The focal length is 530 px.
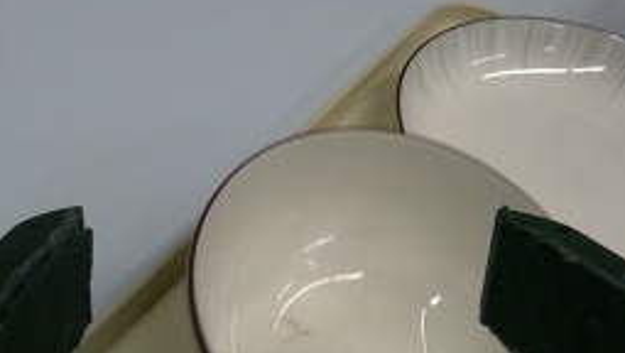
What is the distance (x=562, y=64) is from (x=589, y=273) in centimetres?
30.0

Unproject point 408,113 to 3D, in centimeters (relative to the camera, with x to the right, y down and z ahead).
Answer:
(4.8, -3.2, 28.4)

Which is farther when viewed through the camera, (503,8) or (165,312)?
(503,8)

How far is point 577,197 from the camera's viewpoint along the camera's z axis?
282 millimetres

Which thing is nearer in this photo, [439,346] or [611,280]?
[611,280]

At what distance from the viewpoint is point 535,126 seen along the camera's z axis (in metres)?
0.314

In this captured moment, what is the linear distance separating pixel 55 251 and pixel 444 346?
0.175 meters

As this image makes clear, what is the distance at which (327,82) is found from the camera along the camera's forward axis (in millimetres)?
314

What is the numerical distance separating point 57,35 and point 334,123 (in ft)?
0.565

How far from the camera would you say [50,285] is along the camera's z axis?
0.071 m

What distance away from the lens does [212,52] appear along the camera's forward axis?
317 mm

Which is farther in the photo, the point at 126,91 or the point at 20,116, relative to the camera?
the point at 126,91

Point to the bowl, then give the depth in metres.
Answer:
[371, 317], 0.214 metres

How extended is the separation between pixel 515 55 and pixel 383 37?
7.9 centimetres

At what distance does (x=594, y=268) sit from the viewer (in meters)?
0.079

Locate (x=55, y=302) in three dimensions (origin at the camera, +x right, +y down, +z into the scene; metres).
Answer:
(-0.038, 0.018, 0.073)

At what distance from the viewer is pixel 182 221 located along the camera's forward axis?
9.14 inches

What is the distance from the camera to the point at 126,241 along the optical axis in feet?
0.727
